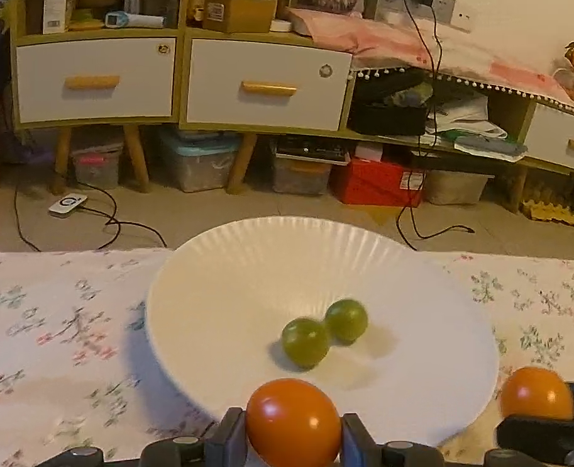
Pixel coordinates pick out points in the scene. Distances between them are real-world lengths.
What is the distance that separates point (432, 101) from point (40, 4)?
99.3cm

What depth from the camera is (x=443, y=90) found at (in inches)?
46.35

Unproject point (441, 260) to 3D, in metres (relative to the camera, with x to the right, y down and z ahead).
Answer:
(0.143, 0.023, 0.419)

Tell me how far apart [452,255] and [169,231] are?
2.335 ft

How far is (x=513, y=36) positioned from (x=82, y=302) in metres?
1.54

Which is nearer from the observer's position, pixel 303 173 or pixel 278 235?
pixel 278 235

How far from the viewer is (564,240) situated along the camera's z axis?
131.5 cm

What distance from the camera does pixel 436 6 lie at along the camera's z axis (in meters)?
1.25

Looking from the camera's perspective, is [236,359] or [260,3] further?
[260,3]

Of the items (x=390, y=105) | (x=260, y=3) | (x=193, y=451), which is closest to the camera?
(x=193, y=451)

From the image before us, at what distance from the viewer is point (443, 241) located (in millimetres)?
1149

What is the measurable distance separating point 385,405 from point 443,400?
0.03 m

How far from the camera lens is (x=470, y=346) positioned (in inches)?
10.80

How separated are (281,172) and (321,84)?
0.849ft

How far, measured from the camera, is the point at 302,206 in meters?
1.19

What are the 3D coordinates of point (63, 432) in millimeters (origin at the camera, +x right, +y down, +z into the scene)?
(-120, 101, 212)

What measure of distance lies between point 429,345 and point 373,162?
3.120 feet

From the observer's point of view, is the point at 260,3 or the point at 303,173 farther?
the point at 303,173

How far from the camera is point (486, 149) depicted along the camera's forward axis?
1.17 meters

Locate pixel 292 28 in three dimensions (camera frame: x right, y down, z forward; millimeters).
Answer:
(11, -520, 1103)

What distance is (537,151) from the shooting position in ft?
4.07

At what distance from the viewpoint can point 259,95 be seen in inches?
41.40

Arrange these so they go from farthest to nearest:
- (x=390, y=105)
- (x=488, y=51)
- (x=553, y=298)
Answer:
(x=488, y=51) > (x=390, y=105) > (x=553, y=298)
